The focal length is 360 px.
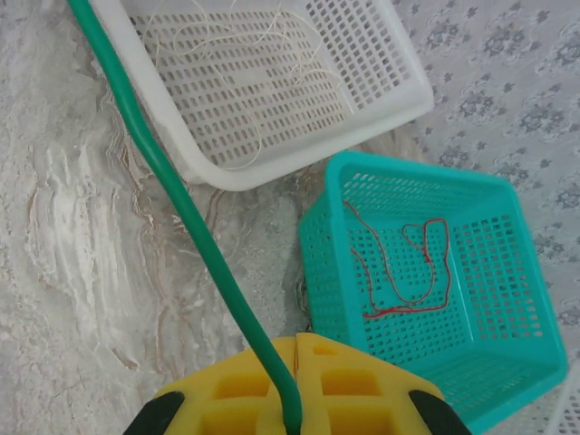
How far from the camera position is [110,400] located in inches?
10.14

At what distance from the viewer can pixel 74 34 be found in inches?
12.47

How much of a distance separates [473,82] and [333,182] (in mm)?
356

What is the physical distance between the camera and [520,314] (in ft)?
1.551

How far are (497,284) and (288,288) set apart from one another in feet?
1.050

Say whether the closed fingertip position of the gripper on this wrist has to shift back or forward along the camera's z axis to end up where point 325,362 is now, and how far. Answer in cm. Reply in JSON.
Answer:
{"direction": "back", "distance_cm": 2.0}

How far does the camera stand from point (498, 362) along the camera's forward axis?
1.502 feet

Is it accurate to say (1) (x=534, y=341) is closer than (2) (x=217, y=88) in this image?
No

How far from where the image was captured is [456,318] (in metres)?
0.506

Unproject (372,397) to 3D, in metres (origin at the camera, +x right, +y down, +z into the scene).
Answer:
(0.014, 0.031, 0.060)

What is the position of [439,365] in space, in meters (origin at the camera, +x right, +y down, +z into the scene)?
(0.191, 0.191, 0.454)

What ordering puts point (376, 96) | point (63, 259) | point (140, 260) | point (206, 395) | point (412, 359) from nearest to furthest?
point (206, 395), point (63, 259), point (140, 260), point (412, 359), point (376, 96)

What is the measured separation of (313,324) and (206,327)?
11.2cm

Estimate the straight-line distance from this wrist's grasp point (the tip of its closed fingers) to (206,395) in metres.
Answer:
0.035

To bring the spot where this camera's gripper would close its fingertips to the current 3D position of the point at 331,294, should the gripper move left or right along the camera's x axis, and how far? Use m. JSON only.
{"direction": "right", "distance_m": 0.035}

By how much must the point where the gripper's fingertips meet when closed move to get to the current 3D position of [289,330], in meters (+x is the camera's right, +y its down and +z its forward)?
(-0.003, 0.078, 0.262)

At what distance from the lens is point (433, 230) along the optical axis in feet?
1.741

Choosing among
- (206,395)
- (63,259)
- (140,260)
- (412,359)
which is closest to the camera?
(206,395)

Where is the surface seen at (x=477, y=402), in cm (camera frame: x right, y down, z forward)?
(18.4, 18.3, 34.6)

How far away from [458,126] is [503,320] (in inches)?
11.55

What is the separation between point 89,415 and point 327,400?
26.4cm

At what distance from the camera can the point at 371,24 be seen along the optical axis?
0.449 metres

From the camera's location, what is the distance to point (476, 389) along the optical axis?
38.0cm

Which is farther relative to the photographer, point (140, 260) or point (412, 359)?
point (412, 359)

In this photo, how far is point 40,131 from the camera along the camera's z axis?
0.280 meters

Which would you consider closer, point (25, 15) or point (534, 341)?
point (25, 15)

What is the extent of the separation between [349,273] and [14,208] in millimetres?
255
